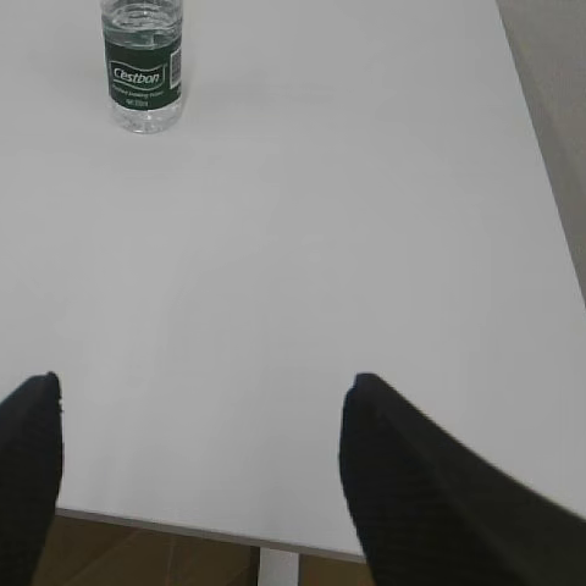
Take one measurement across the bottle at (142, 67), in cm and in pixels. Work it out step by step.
Physical size: about 5.7 cm
Opposite edges: (106, 67), (181, 67)
Size in pixels = 181 - 106 = 75 px
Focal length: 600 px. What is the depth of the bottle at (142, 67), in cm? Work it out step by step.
Distance = focal length * physical size / size in pixels = 600 * 5.7 / 75 = 45.6 cm
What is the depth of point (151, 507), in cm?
31.9
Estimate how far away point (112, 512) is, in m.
0.317
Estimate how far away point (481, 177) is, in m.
0.482
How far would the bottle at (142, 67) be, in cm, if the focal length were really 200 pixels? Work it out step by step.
Distance = focal length * physical size / size in pixels = 200 * 5.7 / 75 = 15.2 cm
